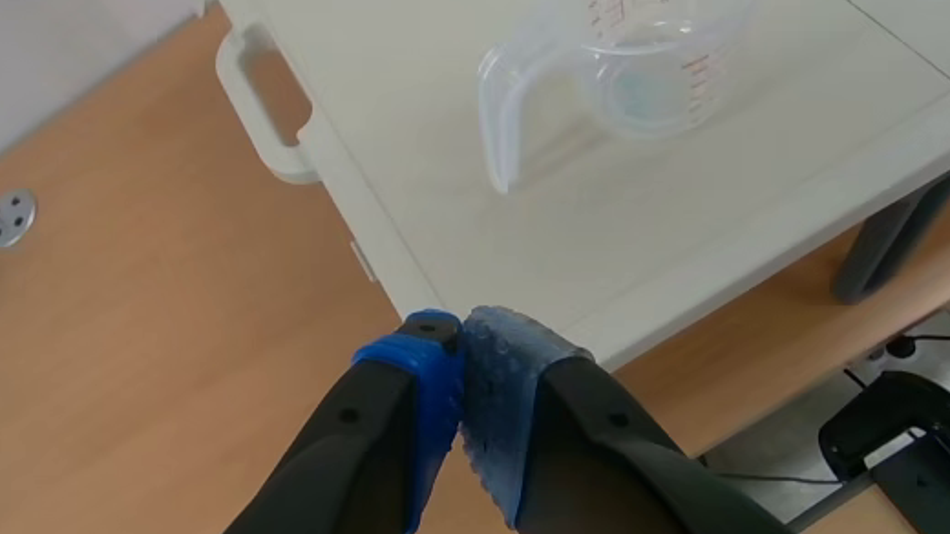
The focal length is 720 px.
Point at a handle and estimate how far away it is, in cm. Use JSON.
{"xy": [523, 59], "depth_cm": 31.7}
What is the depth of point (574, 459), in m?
0.09
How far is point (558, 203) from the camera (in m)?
0.36
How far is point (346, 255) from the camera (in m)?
0.65
